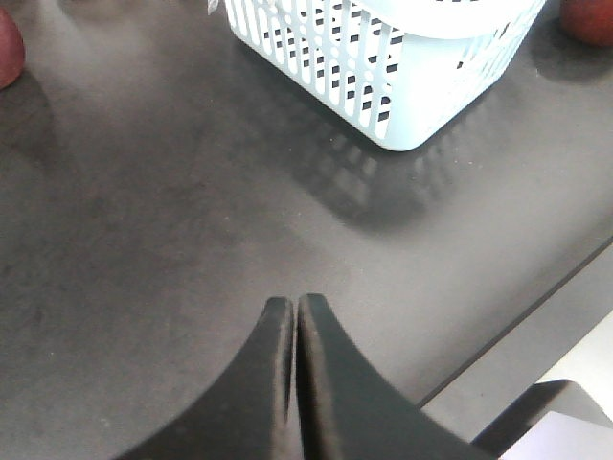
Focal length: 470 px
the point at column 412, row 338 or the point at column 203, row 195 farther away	the point at column 203, row 195
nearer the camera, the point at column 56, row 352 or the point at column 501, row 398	the point at column 501, row 398
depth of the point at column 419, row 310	323 mm
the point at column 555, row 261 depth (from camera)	339 mm
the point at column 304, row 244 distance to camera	350 mm
